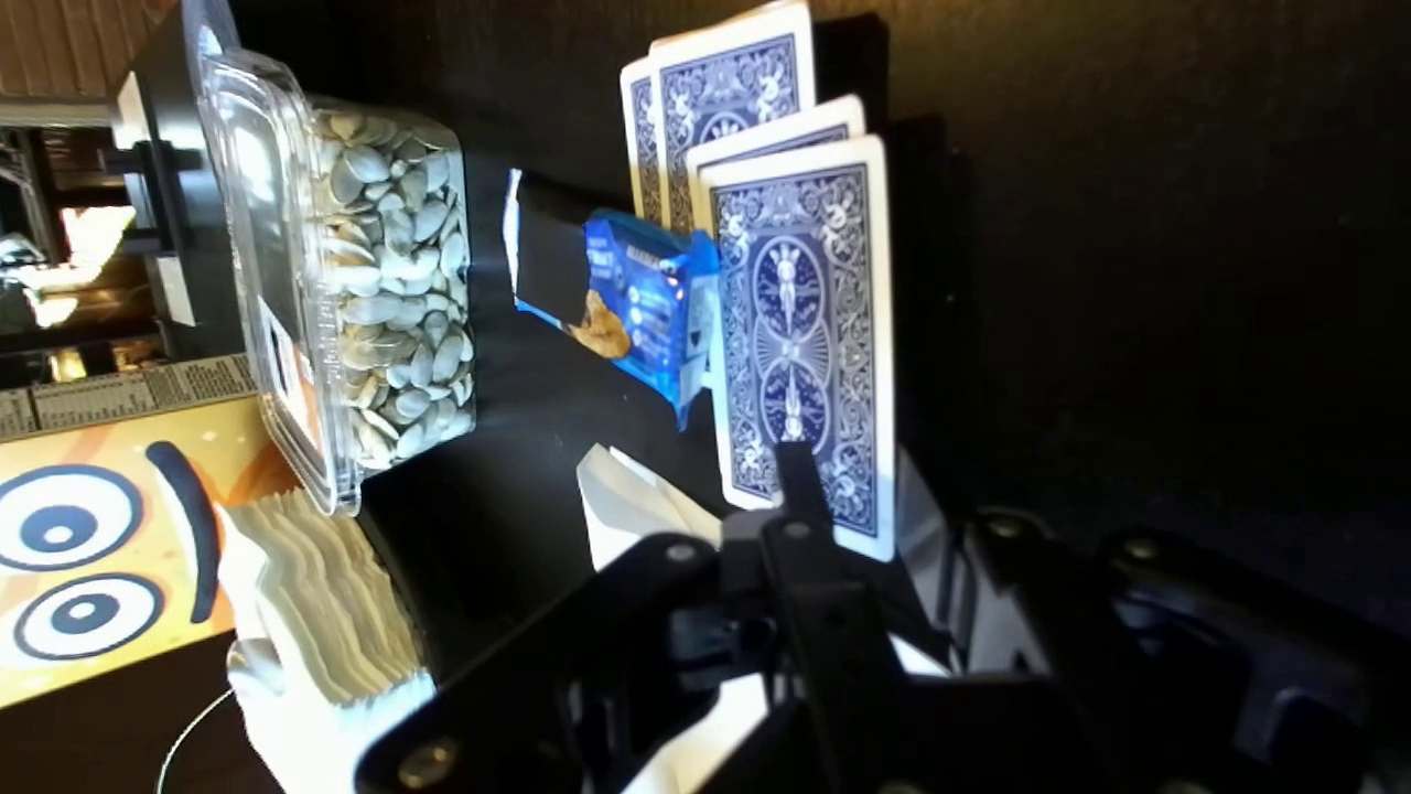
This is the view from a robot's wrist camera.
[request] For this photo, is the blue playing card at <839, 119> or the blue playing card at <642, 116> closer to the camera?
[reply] blue playing card at <839, 119>
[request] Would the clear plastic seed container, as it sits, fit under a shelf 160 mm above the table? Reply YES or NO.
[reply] YES
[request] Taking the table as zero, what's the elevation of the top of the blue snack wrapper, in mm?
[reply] 23
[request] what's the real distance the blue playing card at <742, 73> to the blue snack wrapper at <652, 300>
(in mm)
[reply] 64
